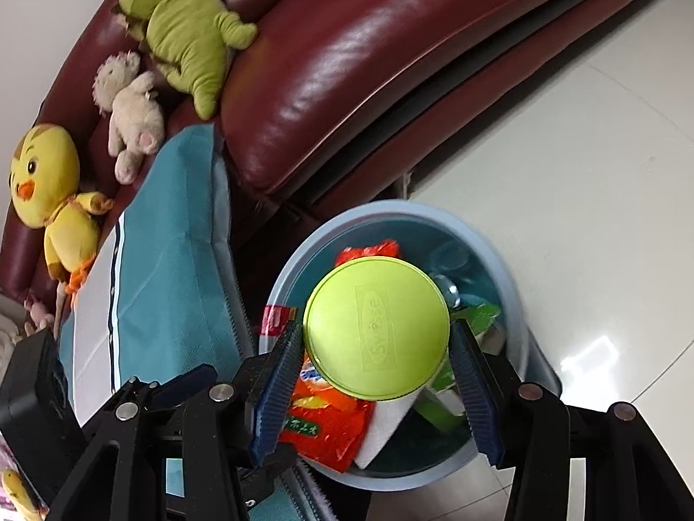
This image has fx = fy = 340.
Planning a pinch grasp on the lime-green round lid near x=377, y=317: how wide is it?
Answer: approx. 5.2 centimeters
